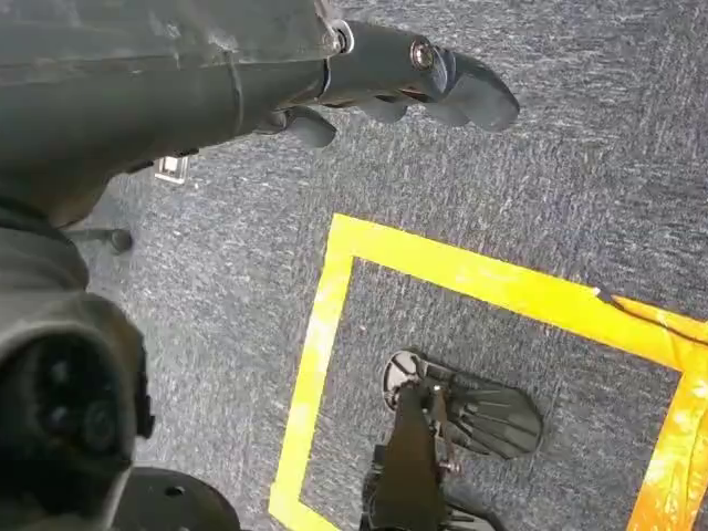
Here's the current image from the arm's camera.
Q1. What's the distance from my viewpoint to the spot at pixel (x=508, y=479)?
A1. Around 624 millimetres

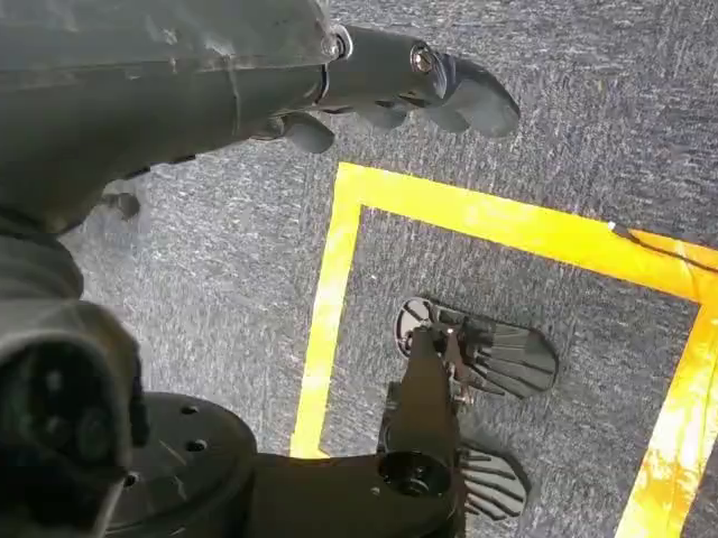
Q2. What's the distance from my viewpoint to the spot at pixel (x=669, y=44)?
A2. Around 500 millimetres

